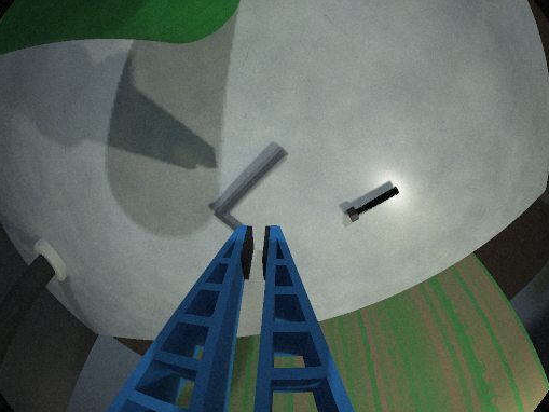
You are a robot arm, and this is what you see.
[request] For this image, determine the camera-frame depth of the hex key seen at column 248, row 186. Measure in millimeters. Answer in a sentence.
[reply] Looking through the camera, the hex key seen at column 248, row 186 is about 128 mm away.
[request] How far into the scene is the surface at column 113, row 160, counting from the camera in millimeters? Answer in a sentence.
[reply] The z-distance from the camera to the surface at column 113, row 160 is 127 mm.
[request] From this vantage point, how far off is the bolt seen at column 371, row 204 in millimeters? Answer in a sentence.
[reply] The estimated depth of the bolt seen at column 371, row 204 from the camera is 131 mm.
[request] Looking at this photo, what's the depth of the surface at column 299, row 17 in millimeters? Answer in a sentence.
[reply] The surface at column 299, row 17 sits 81 mm from the camera.
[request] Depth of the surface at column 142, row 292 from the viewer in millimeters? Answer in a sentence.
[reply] Seen from the camera, the surface at column 142, row 292 lies at a depth of 214 mm.
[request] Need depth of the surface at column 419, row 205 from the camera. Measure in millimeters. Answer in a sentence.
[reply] The range from the camera to the surface at column 419, row 205 is 136 mm.
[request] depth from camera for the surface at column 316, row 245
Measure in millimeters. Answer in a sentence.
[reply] In camera coordinates, the surface at column 316, row 245 has a depth of 158 mm.
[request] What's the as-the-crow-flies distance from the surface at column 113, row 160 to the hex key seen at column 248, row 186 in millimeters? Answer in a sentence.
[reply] A string stretched from the surface at column 113, row 160 to the hex key seen at column 248, row 186 would measure 115 mm.
